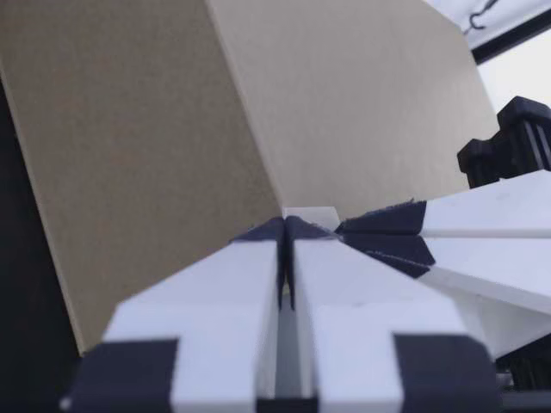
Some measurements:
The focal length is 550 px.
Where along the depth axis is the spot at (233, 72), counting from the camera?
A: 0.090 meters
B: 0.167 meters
B
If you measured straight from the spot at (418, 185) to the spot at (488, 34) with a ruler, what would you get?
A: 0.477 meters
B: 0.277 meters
A
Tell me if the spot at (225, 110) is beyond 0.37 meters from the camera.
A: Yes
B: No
B
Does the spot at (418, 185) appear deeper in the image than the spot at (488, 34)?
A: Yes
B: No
B
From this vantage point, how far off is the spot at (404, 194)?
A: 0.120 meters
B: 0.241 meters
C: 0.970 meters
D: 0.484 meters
B
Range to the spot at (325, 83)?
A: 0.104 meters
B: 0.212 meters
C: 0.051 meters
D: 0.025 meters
B
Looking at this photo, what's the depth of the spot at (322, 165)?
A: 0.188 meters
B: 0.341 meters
A
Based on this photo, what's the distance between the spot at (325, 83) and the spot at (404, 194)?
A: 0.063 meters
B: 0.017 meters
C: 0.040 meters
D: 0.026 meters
A
